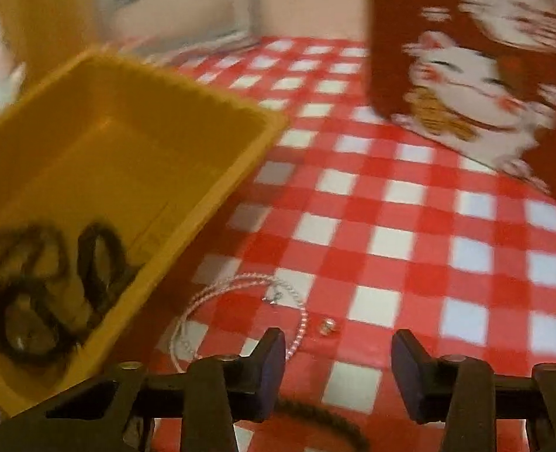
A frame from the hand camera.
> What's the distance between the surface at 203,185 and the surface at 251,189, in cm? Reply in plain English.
The direct distance between the surface at 203,185 and the surface at 251,189 works out to 4.1 centimeters.
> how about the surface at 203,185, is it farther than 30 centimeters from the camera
Yes
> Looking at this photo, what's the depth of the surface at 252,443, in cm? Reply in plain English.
From the lens, the surface at 252,443 is about 20.8 centimeters away.
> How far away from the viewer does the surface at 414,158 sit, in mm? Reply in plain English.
Relative to the camera, the surface at 414,158 sits at a depth of 362 millimeters.
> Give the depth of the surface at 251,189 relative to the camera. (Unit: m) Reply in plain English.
Along the camera's viewing axis, the surface at 251,189 is 0.360 meters out.
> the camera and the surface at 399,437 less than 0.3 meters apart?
Yes
